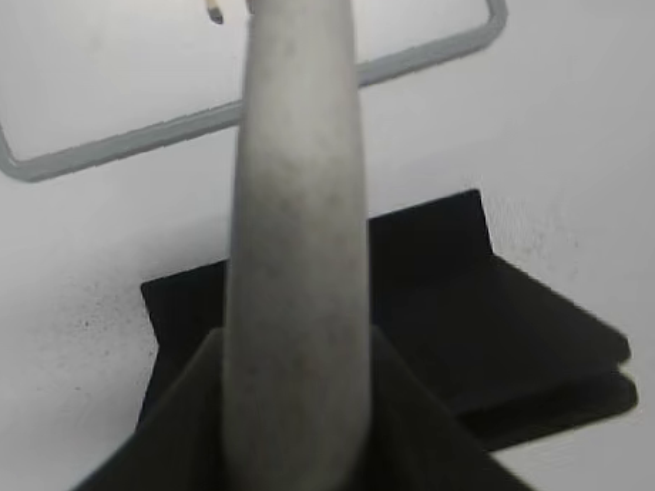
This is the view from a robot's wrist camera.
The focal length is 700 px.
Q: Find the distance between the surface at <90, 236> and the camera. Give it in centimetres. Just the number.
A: 30.4
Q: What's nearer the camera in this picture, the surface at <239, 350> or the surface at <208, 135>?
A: surface at <239, 350>
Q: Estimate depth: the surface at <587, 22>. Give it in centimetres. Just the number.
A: 30.6
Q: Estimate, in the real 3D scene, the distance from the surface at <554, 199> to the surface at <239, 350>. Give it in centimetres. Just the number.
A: 26.2
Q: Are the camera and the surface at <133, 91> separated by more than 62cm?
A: Nope
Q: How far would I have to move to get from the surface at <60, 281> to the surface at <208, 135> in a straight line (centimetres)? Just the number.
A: 9.2
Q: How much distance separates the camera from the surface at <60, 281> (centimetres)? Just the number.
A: 30.7
